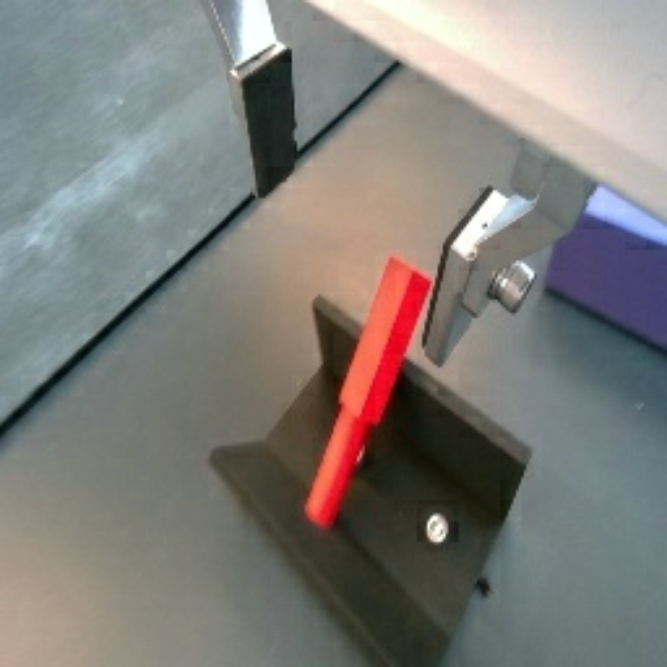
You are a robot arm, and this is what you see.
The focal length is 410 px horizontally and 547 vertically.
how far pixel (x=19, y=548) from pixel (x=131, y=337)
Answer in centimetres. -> 11.7
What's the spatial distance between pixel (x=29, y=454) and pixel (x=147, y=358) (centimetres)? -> 8.3
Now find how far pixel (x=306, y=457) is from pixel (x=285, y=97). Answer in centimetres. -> 13.7
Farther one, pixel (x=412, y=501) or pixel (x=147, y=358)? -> pixel (x=147, y=358)
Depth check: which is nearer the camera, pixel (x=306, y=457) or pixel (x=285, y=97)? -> pixel (x=285, y=97)
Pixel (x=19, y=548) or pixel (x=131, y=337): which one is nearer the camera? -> pixel (x=19, y=548)
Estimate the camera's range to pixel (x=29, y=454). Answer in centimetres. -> 25.8
